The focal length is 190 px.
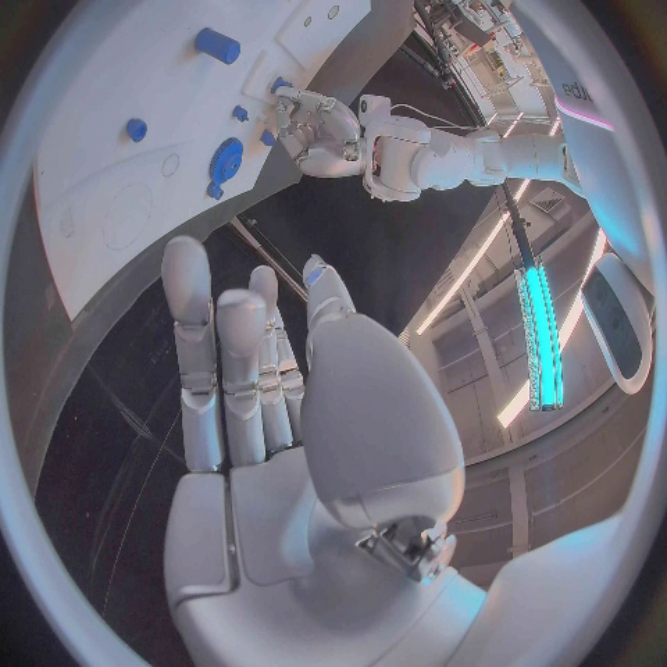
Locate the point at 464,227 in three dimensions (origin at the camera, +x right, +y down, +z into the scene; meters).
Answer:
(1.055, -0.649, 1.118)

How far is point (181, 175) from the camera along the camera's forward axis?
0.154 meters

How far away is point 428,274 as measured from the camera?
126.5 centimetres

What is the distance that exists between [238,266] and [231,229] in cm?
12.9

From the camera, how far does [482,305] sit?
2.292 m

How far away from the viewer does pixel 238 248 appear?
0.719 meters

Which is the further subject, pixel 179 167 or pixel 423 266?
pixel 423 266

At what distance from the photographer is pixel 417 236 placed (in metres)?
1.111

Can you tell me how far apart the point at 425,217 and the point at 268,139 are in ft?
3.777

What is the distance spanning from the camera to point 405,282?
127.0cm

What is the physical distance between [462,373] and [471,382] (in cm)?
18.5

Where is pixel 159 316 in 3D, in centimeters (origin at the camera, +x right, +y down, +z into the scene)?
(-67.5, -5.4, 57.1)

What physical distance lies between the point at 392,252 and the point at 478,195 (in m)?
0.852

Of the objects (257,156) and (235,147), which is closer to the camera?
(235,147)

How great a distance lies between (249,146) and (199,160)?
0.118 meters

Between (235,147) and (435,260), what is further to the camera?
(435,260)

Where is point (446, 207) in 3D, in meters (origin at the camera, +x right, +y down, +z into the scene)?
(0.831, -0.696, 1.033)

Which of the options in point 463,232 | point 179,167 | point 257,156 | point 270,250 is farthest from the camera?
point 463,232

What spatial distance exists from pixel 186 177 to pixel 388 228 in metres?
1.108

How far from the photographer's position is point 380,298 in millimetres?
1296

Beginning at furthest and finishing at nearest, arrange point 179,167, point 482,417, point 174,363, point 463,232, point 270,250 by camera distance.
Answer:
point 482,417 > point 463,232 > point 270,250 > point 174,363 > point 179,167

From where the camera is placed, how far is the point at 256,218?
0.862 m

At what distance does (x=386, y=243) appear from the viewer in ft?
3.621
